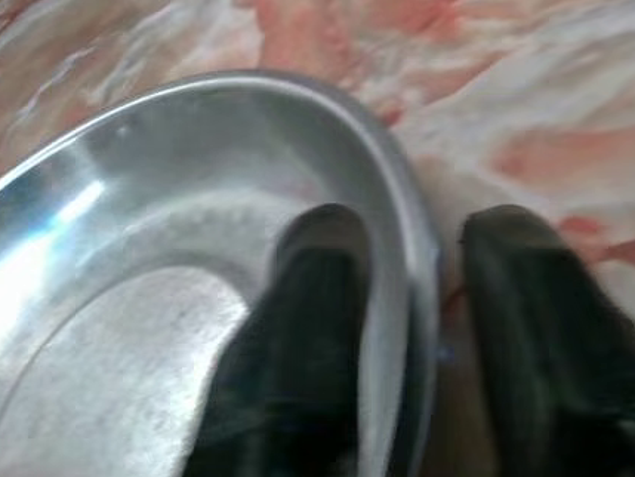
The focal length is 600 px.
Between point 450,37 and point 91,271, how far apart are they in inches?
5.62

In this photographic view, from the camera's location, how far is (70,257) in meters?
0.20

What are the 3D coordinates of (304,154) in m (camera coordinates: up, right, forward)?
(0.022, -0.003, 0.159)

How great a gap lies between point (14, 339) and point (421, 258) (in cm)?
14.8

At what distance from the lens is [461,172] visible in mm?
157

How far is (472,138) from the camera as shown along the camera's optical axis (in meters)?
0.16

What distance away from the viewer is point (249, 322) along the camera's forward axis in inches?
2.98

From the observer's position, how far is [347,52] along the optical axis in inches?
8.84

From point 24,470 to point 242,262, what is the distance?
0.257 ft

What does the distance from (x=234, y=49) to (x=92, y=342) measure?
0.15 m

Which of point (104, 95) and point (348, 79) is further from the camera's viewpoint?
point (104, 95)

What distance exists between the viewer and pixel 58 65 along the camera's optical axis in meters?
0.38

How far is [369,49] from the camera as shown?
218 millimetres

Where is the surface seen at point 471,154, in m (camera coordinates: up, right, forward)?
(0.023, 0.042, 0.159)

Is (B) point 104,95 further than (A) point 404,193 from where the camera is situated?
Yes

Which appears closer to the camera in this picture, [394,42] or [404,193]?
[404,193]

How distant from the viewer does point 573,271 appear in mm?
76

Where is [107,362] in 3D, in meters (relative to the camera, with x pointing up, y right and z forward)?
(-0.035, -0.059, 0.172)

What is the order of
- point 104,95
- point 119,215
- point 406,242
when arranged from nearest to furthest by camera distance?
point 406,242 < point 119,215 < point 104,95

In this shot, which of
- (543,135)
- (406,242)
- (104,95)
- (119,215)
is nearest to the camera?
(406,242)

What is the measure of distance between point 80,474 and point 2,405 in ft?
0.15

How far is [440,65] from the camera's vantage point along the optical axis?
0.626 ft
